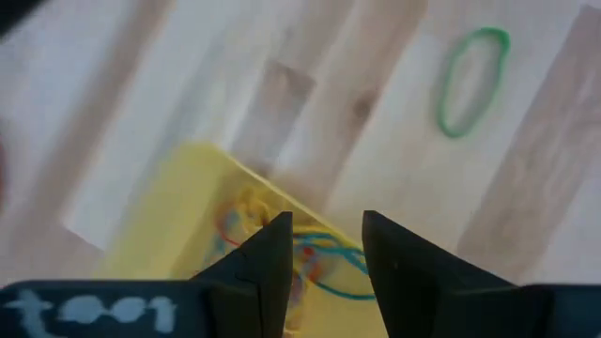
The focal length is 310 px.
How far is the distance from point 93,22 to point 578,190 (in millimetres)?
368

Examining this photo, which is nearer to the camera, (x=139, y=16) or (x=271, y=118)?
(x=271, y=118)

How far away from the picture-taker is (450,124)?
199 millimetres

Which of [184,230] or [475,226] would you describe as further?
[184,230]

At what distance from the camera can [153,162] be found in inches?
8.98

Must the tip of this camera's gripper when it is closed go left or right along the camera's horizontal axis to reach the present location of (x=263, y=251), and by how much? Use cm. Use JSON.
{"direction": "left", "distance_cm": 2.0}

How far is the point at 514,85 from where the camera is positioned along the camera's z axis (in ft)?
0.638

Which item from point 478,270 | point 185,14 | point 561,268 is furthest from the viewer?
point 185,14

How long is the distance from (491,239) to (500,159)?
5.2 centimetres

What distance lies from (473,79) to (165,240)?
0.242 metres

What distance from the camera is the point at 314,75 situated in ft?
0.703

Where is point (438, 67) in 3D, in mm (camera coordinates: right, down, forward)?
(91, -70, 202)

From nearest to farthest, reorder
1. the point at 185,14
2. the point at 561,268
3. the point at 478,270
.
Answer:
the point at 478,270
the point at 561,268
the point at 185,14

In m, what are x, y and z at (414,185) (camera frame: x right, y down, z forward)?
(0.074, 0.009, 0.200)

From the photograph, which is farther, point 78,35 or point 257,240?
point 78,35

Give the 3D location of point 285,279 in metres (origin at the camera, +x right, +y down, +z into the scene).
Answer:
(-0.005, 0.030, 0.085)

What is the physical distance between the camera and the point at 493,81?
7.73 inches

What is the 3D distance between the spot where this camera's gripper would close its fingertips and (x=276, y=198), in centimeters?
10.6

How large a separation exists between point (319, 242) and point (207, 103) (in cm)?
12.9

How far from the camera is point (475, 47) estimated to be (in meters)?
0.199

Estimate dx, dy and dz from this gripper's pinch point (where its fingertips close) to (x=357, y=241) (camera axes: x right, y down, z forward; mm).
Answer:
(26, 27, 93)

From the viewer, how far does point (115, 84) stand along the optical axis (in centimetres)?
23.7

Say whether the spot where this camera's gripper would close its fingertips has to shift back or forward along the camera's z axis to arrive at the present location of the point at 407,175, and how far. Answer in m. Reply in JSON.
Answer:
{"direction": "forward", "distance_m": 0.091}

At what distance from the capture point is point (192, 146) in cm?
22.4

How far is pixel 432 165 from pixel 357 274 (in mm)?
87

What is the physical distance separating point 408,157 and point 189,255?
0.169m

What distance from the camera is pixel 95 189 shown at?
23.4 cm
